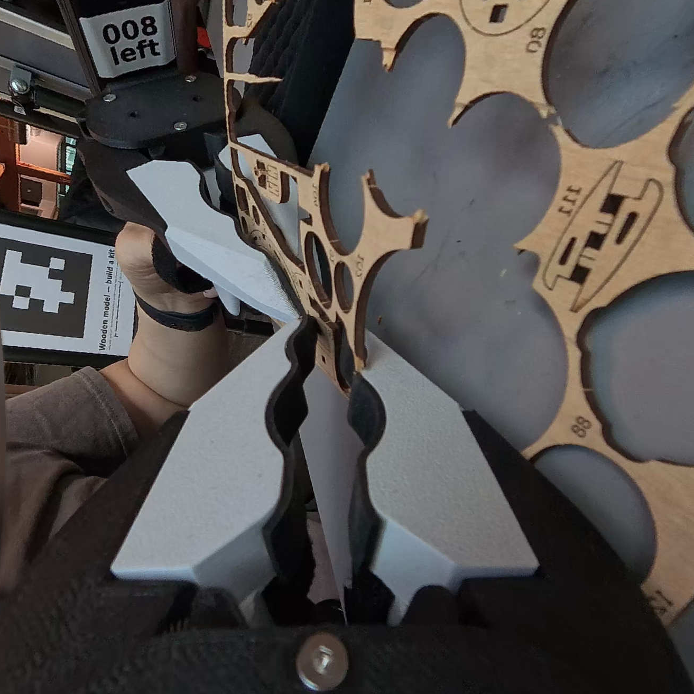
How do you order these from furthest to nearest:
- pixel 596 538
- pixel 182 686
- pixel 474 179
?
pixel 474 179 → pixel 596 538 → pixel 182 686

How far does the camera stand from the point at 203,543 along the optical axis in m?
0.065

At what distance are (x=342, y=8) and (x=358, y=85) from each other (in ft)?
0.112

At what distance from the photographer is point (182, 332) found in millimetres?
356

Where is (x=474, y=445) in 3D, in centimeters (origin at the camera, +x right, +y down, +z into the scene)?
(2.5, 2.0, 8.6)

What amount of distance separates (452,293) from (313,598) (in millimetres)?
144

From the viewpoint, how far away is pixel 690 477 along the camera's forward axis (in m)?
0.066

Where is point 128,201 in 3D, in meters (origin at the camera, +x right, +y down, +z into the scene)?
(-0.088, -0.058, 0.170)

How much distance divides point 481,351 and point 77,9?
0.208 meters

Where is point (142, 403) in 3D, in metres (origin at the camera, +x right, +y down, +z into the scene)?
(-0.205, 0.058, 0.413)

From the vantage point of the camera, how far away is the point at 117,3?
0.590 ft

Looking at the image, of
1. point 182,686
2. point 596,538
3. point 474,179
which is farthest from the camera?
point 474,179

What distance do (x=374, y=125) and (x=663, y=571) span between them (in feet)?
0.537

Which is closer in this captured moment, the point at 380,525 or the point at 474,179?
the point at 380,525

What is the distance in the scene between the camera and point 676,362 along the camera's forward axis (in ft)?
0.232

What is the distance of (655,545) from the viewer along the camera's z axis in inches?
2.74

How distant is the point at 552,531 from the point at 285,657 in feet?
0.152

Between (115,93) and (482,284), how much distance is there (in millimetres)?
204

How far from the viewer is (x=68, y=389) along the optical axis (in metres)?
0.386

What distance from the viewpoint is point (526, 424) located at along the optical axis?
0.093m

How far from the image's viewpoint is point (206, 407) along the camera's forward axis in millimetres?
95

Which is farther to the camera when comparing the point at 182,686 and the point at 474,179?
the point at 474,179
